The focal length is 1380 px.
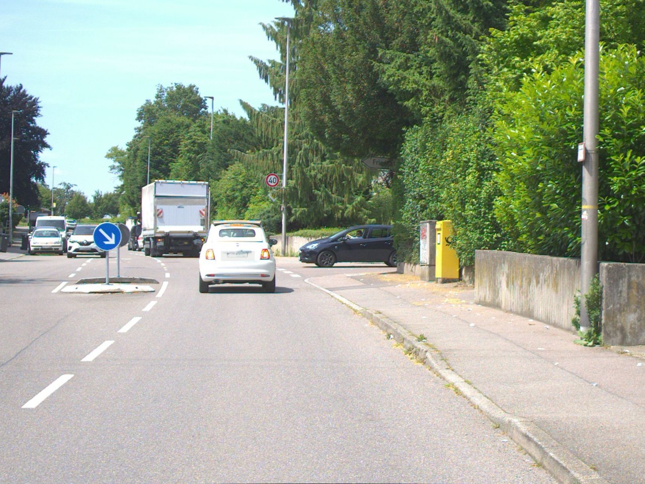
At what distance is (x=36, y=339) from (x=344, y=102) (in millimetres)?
17542

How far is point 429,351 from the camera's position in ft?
48.7

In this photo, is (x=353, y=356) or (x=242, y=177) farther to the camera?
(x=242, y=177)

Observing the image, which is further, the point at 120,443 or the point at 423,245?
the point at 423,245

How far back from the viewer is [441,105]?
1185 inches

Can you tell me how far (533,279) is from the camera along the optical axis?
63.3 ft

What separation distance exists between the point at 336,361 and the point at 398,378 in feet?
6.01

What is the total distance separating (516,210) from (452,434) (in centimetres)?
1236

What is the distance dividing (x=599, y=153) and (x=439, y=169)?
15.4m

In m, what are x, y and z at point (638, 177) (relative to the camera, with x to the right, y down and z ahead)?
(3.44, -0.70, 15.05)

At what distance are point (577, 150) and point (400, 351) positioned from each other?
120 inches

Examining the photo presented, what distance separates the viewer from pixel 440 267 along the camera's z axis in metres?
30.3

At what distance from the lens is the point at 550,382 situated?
12.2 m

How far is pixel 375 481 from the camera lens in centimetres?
800

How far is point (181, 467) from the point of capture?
8440 mm

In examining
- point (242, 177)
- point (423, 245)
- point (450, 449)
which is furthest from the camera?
point (242, 177)

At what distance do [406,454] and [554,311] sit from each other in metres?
9.44

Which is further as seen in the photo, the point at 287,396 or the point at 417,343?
the point at 417,343

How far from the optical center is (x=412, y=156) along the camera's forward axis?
108 ft

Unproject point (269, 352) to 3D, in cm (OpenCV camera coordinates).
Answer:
(-60, 125, 1574)

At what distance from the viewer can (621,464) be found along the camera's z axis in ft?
25.9

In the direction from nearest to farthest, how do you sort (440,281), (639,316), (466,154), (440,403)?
(440,403), (639,316), (466,154), (440,281)

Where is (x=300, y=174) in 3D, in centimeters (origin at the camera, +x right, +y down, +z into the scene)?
(-103, -311, 6423)
